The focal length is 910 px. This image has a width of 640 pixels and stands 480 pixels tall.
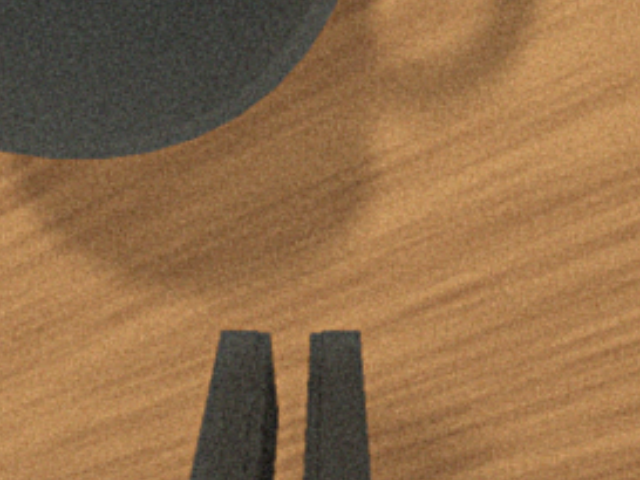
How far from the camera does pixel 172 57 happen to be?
15.5 centimetres

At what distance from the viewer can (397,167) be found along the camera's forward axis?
24.4 cm

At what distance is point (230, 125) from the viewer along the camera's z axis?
23.8 centimetres

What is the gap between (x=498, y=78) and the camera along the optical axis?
22.3 cm

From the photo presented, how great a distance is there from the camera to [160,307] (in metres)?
0.288

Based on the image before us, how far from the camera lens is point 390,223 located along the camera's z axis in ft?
0.846

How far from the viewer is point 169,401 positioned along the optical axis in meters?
0.320

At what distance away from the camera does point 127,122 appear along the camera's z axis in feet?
0.467

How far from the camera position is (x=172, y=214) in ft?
0.855
